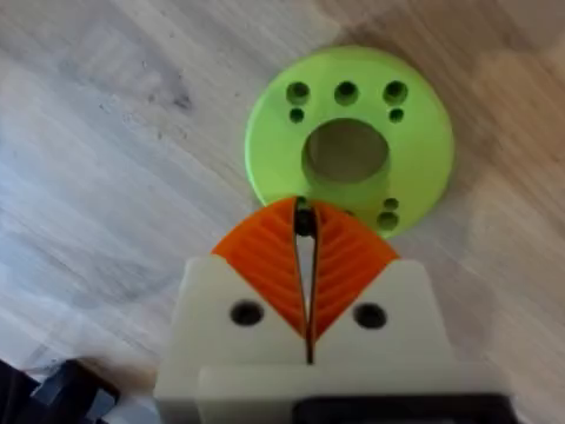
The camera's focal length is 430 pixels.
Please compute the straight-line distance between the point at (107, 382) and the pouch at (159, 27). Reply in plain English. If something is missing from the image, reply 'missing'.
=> missing
Where in the image do you see a lime-green disc, and how far from the camera (in centimetres)? If something is missing from the image, reply 'missing'.
=> (410, 130), 18.8 cm
